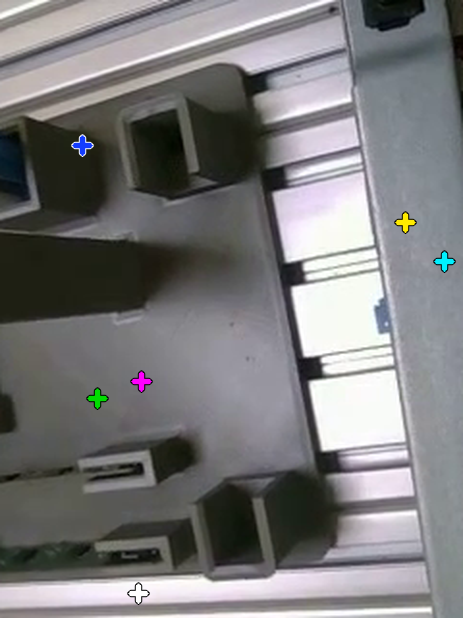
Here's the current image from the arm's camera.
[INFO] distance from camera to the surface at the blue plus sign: 33.6 centimeters
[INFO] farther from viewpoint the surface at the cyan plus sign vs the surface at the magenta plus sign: the surface at the magenta plus sign
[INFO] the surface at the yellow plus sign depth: 12.3 centimeters
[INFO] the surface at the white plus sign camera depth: 34.8 centimeters
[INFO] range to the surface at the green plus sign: 34.3 centimeters
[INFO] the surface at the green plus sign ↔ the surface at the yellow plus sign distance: 24.4 centimeters
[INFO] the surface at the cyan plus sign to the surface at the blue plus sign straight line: 24.5 centimeters
